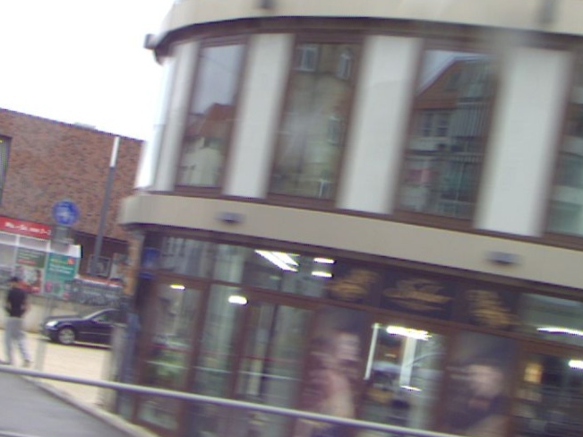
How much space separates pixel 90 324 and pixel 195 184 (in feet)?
57.6

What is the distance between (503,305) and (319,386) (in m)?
2.47

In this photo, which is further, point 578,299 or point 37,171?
point 37,171

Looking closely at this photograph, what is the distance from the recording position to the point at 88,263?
4183 cm

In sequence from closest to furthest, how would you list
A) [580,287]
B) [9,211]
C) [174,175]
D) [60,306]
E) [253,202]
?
1. [580,287]
2. [253,202]
3. [174,175]
4. [60,306]
5. [9,211]

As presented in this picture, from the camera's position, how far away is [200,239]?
12589mm

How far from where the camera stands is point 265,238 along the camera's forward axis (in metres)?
11.9

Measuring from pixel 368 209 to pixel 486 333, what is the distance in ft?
6.88

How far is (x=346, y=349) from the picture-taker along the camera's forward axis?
11411mm

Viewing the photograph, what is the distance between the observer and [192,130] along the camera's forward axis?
1319 cm

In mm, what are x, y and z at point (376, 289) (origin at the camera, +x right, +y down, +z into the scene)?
(1057, 876, 11357)

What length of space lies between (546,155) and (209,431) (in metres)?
6.10

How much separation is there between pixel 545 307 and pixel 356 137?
3.13 metres

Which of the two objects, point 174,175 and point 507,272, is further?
point 174,175

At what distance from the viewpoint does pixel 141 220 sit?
1331 centimetres

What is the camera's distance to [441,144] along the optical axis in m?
11.4

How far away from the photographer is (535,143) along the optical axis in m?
11.3

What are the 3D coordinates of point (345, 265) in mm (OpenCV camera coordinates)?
(673, 597, 11617)

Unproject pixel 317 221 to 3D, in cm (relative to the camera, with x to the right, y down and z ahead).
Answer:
(31, 5, 1155)

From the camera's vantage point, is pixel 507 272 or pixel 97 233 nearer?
pixel 507 272

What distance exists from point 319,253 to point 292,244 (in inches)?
16.4

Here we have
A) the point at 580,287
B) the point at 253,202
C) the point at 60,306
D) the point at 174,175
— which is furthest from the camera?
the point at 60,306

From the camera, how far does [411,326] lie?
1119 cm
